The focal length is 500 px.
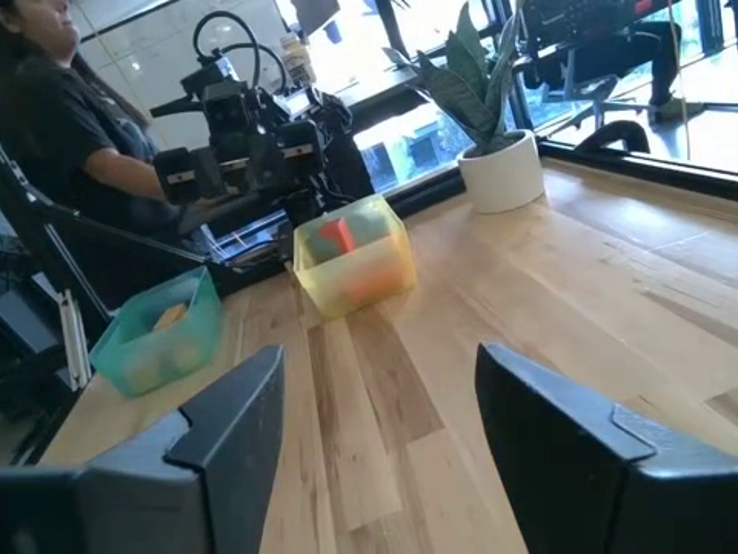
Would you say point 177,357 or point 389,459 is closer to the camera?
point 389,459

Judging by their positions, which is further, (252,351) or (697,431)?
(252,351)

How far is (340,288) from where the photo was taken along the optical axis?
1.745 feet

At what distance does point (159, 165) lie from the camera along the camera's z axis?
548 mm

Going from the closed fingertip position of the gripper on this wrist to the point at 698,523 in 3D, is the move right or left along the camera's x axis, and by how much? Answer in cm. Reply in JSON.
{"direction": "right", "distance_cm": 2.9}

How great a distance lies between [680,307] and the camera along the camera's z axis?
36.5cm

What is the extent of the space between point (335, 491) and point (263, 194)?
48.3 cm

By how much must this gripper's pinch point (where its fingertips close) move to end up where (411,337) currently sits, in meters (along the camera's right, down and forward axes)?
(0.034, 0.036, 0.348)

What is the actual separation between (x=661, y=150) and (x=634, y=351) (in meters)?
0.36

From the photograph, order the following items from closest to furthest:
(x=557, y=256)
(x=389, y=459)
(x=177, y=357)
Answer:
(x=389, y=459), (x=557, y=256), (x=177, y=357)

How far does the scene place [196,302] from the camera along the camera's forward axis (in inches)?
22.94

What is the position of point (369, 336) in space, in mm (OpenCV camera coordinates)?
(0, 58, 487)

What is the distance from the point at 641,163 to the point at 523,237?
16.4cm

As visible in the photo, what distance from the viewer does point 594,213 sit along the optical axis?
541 mm

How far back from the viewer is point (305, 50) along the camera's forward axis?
1068 mm

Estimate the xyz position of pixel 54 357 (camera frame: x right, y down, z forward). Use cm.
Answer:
(-49.5, 12.7, 74.9)

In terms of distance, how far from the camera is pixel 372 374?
42.8 centimetres

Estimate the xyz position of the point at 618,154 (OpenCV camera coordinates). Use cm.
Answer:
(30.5, -15.0, 63.0)

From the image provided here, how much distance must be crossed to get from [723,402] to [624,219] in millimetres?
262

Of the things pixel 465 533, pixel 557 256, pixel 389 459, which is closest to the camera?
pixel 465 533

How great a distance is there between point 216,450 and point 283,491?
0.31 metres

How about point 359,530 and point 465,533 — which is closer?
point 465,533

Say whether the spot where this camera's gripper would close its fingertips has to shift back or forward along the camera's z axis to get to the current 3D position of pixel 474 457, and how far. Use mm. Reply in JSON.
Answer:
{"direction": "forward", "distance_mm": 201}

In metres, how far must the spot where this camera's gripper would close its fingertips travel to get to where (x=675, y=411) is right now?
0.25

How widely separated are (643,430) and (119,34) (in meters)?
3.62

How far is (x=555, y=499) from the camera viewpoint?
0.08 meters

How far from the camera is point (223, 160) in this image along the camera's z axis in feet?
1.80
